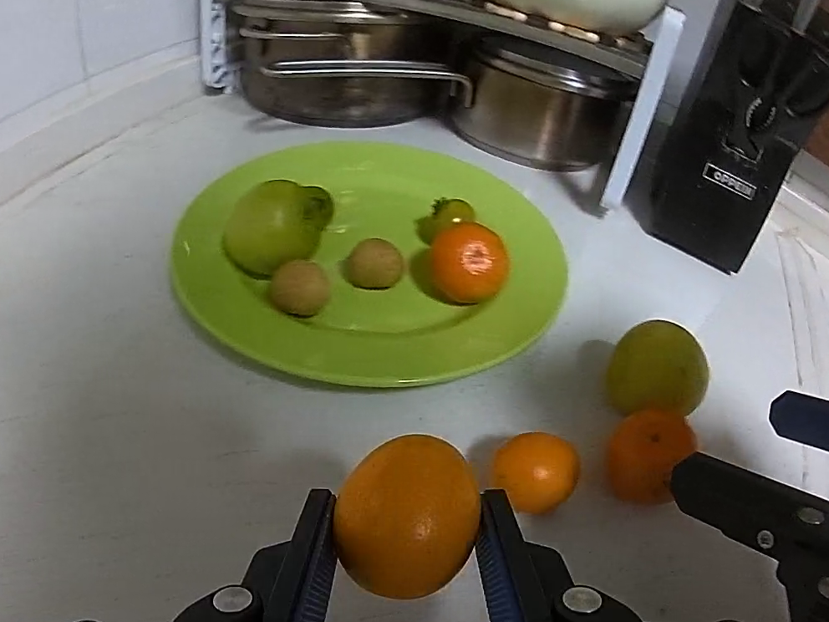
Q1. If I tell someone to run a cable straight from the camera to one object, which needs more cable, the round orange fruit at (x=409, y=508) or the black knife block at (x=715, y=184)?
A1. The black knife block

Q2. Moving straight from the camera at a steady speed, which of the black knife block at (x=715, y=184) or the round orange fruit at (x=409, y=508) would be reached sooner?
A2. The round orange fruit

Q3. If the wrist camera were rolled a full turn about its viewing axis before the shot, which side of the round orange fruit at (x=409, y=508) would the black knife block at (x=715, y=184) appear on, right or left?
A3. Right

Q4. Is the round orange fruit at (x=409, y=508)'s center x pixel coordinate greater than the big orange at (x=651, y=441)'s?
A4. No

